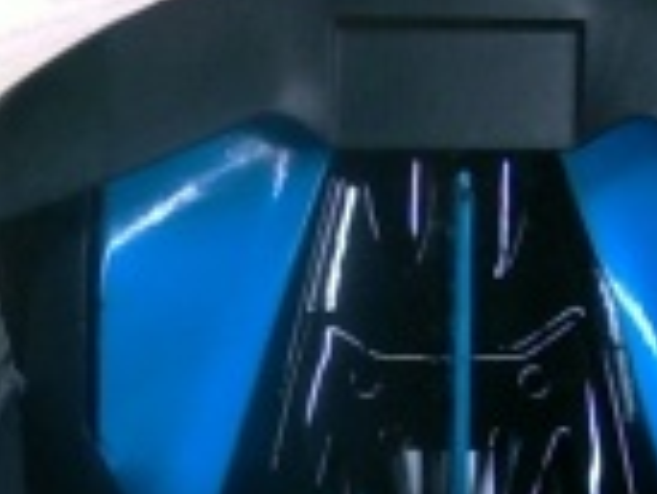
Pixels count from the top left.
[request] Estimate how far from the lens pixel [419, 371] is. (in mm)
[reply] 71 millimetres.
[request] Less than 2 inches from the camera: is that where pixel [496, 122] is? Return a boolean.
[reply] False
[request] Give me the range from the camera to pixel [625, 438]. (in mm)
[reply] 71 millimetres.
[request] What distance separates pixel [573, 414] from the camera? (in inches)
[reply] 2.8 inches.
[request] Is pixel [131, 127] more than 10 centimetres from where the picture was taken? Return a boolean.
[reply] False
